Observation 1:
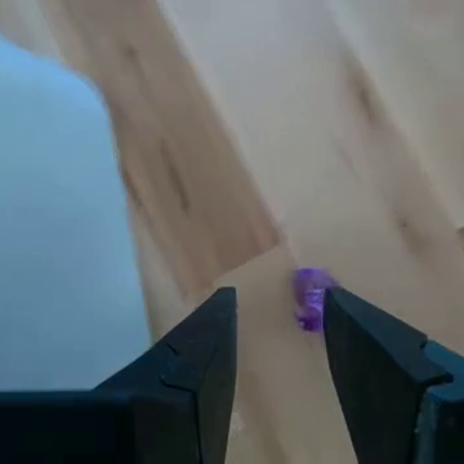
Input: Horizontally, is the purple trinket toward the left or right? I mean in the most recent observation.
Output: Right.
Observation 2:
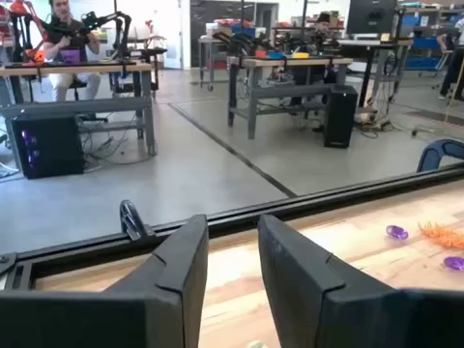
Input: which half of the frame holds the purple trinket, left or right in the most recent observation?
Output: Right.
